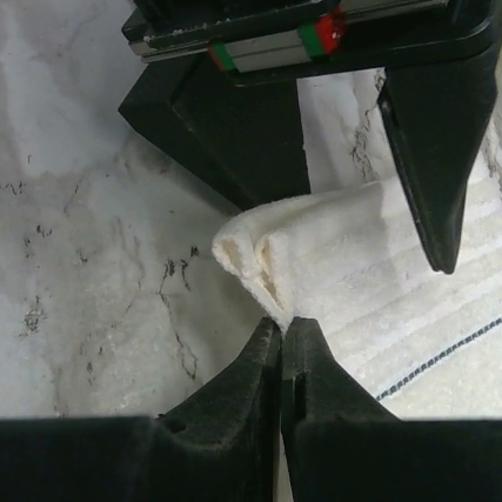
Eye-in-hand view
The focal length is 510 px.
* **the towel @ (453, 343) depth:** 19.8 cm
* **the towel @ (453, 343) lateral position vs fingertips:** right: 6.2 cm
